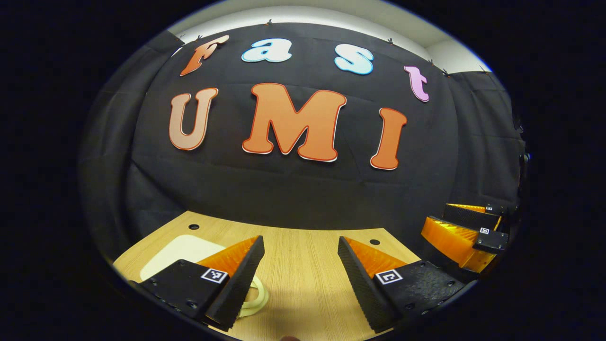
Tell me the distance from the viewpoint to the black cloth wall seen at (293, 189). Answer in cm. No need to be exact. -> 65 cm.
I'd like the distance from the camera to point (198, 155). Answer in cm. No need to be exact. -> 57 cm.
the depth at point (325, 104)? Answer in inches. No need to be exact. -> 21 in.
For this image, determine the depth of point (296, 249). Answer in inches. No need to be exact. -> 22 in.
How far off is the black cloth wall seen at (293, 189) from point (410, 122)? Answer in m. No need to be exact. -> 0.69 m.
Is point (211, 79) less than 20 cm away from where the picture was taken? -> No.
